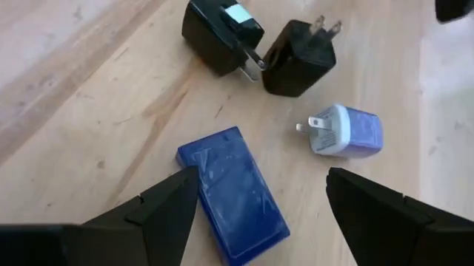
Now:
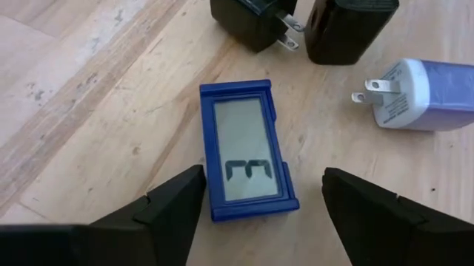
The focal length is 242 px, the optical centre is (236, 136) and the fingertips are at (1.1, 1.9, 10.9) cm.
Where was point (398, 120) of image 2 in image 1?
[328, 150]
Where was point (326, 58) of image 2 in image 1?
[279, 91]
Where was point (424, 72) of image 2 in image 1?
[348, 118]
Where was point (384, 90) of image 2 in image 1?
[321, 127]
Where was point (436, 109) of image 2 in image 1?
[353, 145]
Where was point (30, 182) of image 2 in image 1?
out of view
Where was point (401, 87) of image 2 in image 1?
[332, 125]
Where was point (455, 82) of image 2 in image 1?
[365, 126]
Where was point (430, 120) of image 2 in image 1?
[348, 151]
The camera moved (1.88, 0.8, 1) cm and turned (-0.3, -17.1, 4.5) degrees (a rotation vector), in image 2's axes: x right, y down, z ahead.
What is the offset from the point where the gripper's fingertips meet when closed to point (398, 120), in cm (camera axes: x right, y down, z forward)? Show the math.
In image 1: (328, 150)
Lens distortion: small
With the camera's turn undone = (328, 150) rotated by (0.3, 17.1, -4.5) degrees = (425, 139)
Parallax in x = 425 − 398 = 27 px
Pixels from centre = 425 − 236 = 189 px
Depth = (focal length × move right − pixels from centre × move ahead) / parallax = (242 × 1.88 − 189 × 1) / 27 = (454.96 − 189) / 27 = 265.96 / 27 = 9.9 cm
Right of the camera = (x − centre x) × depth / focal length = (398 − 236) × 9.9 / 242 = 6.6 cm
Down from the camera = (y − centre y) × depth / focal length = (120 − 136) × 9.9 / 242 = -0.7 cm
Offset = (right, down, depth) − fingertips = (6.6, -0.7, 9.9) − (1.1, 1.9, 10.9) = (5.5, -2.6, -1.0) cm
Between the fingers? no
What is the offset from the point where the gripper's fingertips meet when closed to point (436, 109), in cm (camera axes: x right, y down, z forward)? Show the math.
In image 1: (353, 145)
Lens distortion: small
With the camera's turn undone = (353, 145) rotated by (0.3, 17.1, -4.5) degrees = (461, 131)
Parallax in x = 461 − 436 = 25 px
Pixels from centre = 461 − 236 = 225 px
Depth = (focal length × move right − pixels from centre × move ahead) / parallax = (242 × 1.88 − 225 × 1) / 25 = (454.96 − 225) / 25 = 229.96 / 25 = 9.2 cm
Right of the camera = (x − centre x) × depth / focal length = (436 − 236) × 9.2 / 242 = 7.6 cm
Down from the camera = (y − centre y) × depth / focal length = (109 − 136) × 9.2 / 242 = -1.0 cm
Offset = (right, down, depth) − fingertips = (7.6, -1.0, 9.2) − (1.1, 1.9, 10.9) = (6.5, -2.9, -1.7) cm
Between the fingers? no
